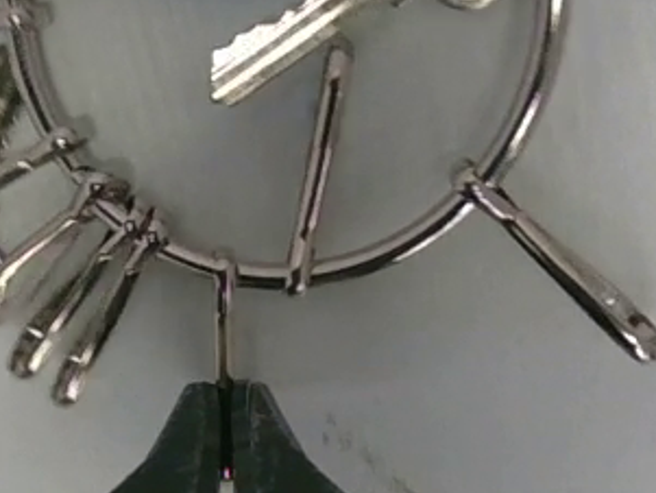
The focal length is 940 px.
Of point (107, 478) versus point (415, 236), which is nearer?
point (415, 236)

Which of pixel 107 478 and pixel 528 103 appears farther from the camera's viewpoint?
pixel 107 478

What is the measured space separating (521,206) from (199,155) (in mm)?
51

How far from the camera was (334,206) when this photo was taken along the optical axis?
0.148m

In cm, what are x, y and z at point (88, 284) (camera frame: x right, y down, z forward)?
(-4.2, 0.7, 16.0)

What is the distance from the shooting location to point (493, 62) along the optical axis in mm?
139

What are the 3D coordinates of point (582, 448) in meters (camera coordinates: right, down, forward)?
(0.039, 0.031, 0.149)

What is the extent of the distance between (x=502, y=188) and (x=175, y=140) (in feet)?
0.170

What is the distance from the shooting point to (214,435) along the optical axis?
11.7cm

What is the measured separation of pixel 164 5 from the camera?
0.147 meters

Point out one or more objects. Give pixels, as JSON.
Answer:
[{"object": "keyring", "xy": [559, 20]}]

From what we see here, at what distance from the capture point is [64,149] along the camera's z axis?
6.04 inches

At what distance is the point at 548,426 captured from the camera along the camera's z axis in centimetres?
14.9

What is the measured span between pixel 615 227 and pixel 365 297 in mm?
39

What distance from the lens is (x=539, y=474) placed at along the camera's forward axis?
0.497 ft

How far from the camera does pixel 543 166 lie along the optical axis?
0.461 feet

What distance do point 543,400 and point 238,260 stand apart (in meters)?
0.053
